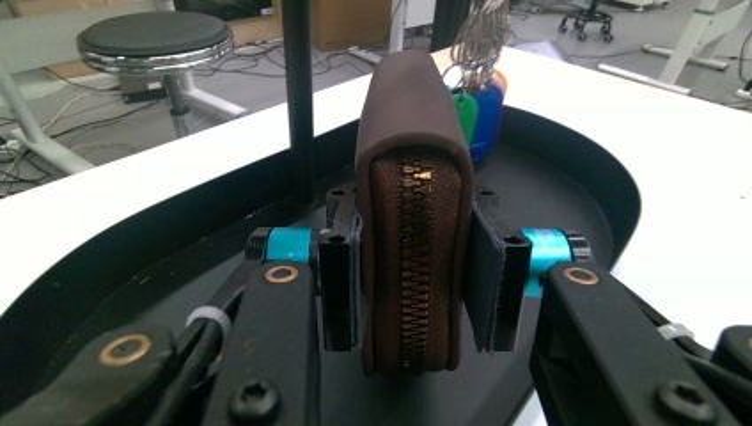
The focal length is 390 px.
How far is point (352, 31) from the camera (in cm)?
226.1
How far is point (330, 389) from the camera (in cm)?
13.6
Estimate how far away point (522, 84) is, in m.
0.378
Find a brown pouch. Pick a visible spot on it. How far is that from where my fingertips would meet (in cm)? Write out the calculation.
Where the fingertips would meet: pixel (411, 234), depth ≈ 11.2 cm
Brown pouch: pixel (414, 165), depth ≈ 8.3 cm
Forward = object depth − fingertip depth = 8.3 − 11.2 = -2.9 cm
Right of the fingertips ≈ -0.2 cm
Down from the fingertips ≈ -1.6 cm
Total distance = √(forward² + right² + down²) = √((-2.9)² + (-0.2)² + (-1.6)²) = 3.3 cm
